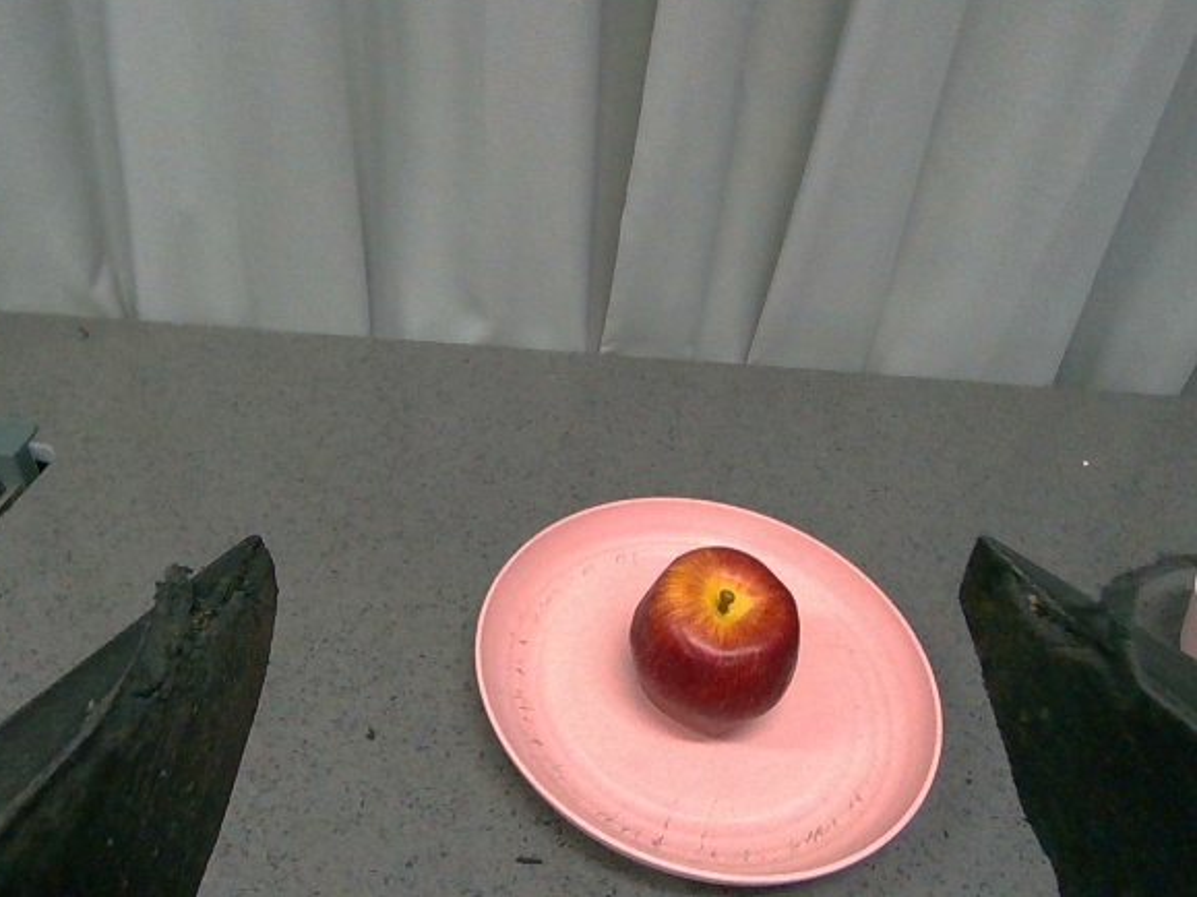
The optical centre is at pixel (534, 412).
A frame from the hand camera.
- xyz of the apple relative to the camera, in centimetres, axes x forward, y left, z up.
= (36.7, -8.2, -10.1)
